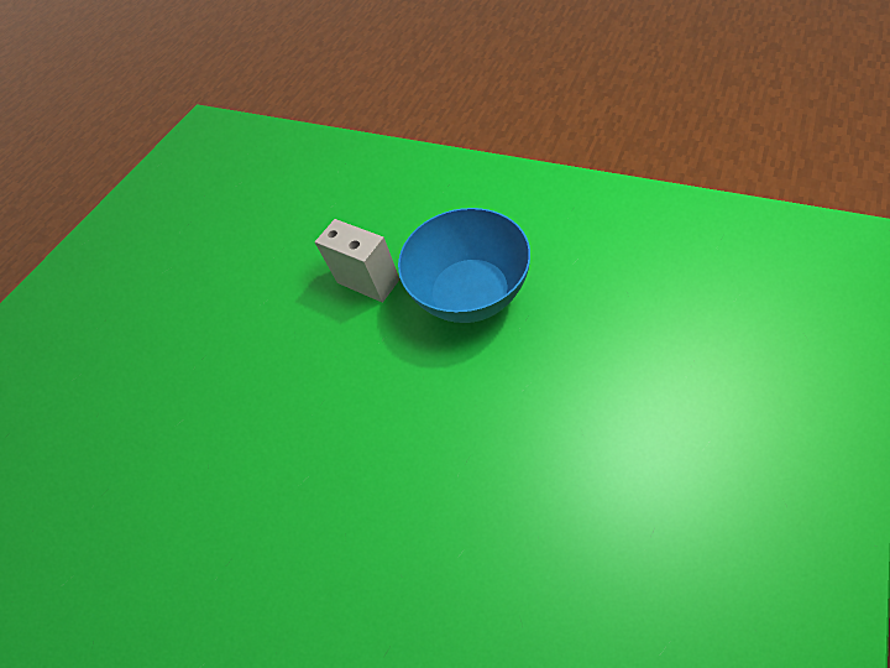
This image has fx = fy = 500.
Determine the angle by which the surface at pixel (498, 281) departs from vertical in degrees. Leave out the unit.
89
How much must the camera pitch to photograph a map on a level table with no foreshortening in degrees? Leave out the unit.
33
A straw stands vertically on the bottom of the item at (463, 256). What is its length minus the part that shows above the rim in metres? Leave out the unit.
0.051
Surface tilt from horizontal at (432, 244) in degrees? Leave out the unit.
67
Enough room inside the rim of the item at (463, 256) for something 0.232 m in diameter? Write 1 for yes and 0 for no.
0
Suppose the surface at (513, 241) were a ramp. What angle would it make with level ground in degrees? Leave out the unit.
71
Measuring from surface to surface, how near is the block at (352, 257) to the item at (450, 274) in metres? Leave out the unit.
0.018
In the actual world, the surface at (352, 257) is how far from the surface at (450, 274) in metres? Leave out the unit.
0.106
